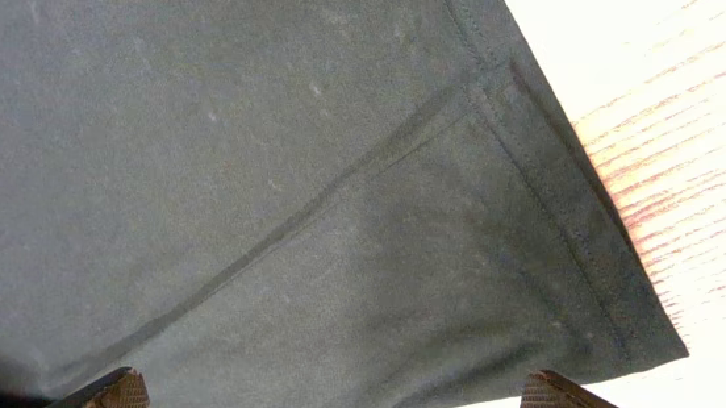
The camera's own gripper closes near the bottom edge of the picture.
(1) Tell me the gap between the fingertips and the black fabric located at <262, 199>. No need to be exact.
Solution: 6 inches
